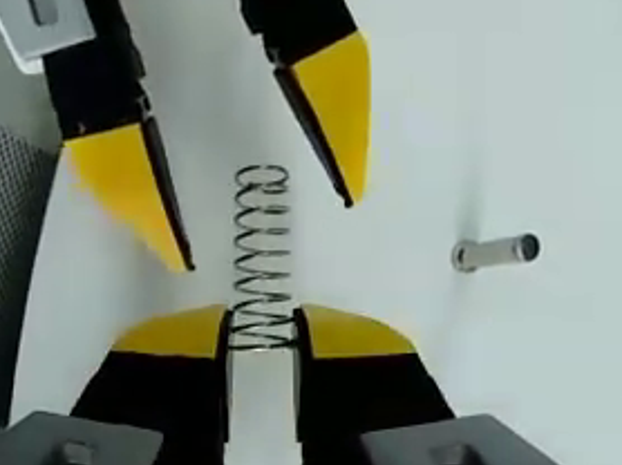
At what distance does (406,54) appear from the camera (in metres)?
0.24

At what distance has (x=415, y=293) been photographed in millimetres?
227

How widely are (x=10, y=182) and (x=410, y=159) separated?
207 mm

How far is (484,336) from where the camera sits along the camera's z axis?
230 mm

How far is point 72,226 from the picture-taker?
0.691 feet

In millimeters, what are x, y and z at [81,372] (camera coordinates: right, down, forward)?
(-105, 73, 203)

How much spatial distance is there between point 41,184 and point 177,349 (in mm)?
187

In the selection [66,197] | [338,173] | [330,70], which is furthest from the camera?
[66,197]

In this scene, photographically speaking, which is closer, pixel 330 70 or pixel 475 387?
pixel 330 70

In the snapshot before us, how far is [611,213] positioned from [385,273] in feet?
0.49

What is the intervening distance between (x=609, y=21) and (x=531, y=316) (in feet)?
0.70

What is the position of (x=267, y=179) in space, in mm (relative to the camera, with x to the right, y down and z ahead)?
(-21, -25, 225)

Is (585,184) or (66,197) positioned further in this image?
(585,184)

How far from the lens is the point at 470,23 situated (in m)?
0.25

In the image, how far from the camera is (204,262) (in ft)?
0.71

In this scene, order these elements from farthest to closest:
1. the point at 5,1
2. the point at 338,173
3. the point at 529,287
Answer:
the point at 529,287
the point at 338,173
the point at 5,1

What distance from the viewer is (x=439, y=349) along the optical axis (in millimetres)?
226

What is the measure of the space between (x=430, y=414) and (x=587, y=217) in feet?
0.74

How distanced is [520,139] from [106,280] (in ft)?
0.75

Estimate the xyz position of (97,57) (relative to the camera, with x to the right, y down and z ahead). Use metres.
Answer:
(-0.053, -0.042, 0.102)

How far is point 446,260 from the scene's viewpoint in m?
0.23

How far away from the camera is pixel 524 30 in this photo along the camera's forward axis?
25.6cm

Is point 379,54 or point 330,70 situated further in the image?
point 379,54
